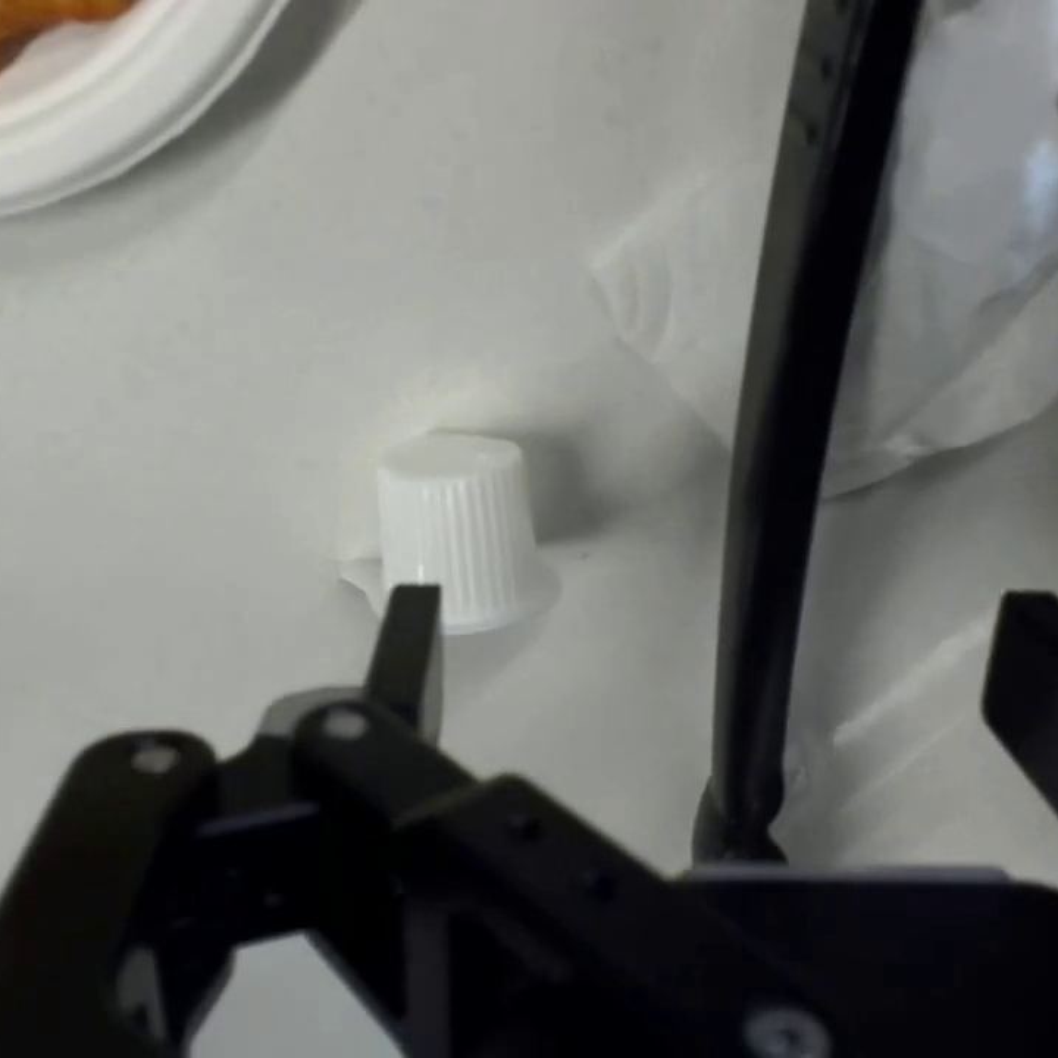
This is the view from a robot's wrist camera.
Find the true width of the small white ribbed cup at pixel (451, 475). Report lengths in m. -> around 0.03 metres
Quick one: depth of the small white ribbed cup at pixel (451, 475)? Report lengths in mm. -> around 189 millimetres
